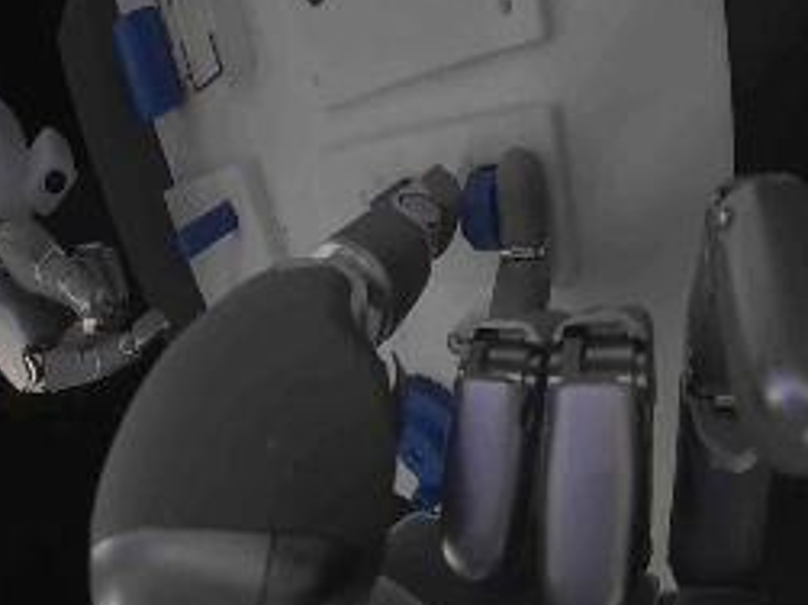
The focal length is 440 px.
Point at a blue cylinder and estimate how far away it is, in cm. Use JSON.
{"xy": [146, 56], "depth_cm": 23.8}
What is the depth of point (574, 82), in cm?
12.4
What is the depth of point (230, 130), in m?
0.25
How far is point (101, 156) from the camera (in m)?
0.51
